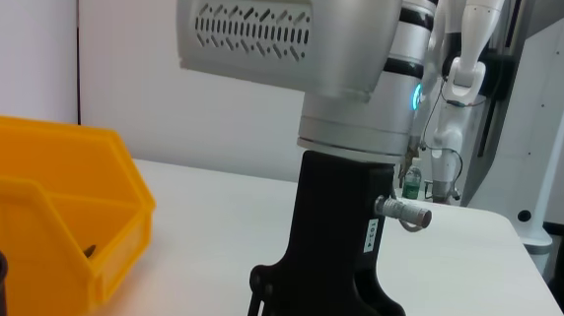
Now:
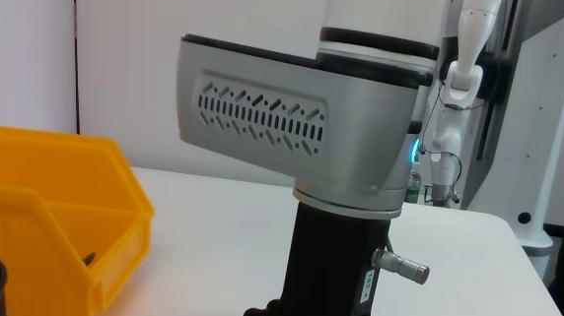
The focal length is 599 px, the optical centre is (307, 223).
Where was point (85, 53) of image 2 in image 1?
[87, 44]
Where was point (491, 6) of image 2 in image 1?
[495, 2]
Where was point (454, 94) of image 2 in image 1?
[456, 91]
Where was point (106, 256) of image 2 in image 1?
[107, 248]
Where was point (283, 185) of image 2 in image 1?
[284, 180]
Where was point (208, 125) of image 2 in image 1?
moved
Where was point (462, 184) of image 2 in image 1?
[463, 181]
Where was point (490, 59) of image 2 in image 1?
[493, 56]
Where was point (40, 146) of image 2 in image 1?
[42, 136]
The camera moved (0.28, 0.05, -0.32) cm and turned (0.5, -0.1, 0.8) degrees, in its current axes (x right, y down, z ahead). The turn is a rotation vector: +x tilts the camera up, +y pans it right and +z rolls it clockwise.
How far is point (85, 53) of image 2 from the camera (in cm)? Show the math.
Match in image 1: (87, 44)
Lens distortion: small
Without the rotation = (87, 44) rotated by (-0.5, 0.1, -0.8) degrees = (86, 53)
Parallax in x = 86 - 85 = 1 px, too small to triangulate
Depth ≈ 80.5 cm
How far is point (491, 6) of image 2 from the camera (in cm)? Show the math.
Match in image 1: (495, 2)
Lens distortion: small
Without the rotation = (495, 2) rotated by (-0.5, 0.1, -0.8) degrees = (492, 5)
Parallax in x = 492 - 491 = 1 px, too small to triangulate
Depth ≈ 171.1 cm
